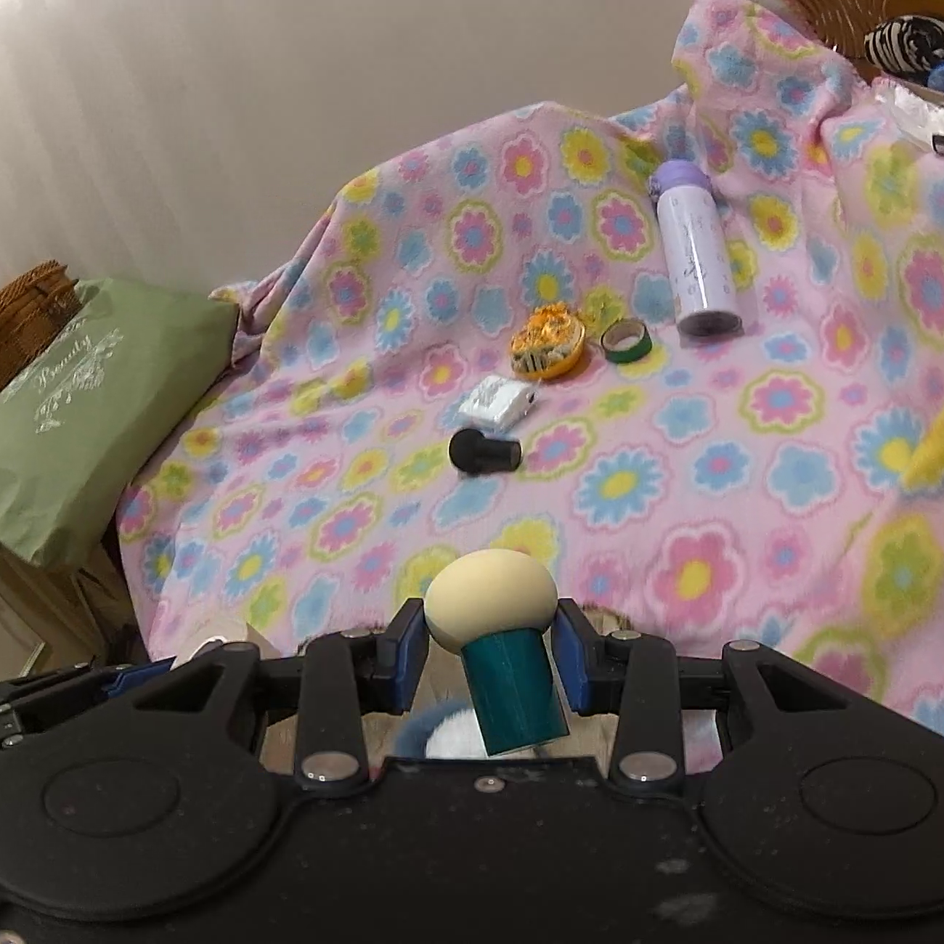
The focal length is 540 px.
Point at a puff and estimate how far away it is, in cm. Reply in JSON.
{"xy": [492, 591], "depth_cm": 12.5}
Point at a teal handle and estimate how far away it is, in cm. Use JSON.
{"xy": [514, 693], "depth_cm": 11.6}
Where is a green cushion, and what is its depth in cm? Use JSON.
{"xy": [54, 413], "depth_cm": 49.0}
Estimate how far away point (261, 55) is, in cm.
49.1
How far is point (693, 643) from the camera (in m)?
0.263
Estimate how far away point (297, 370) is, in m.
0.674
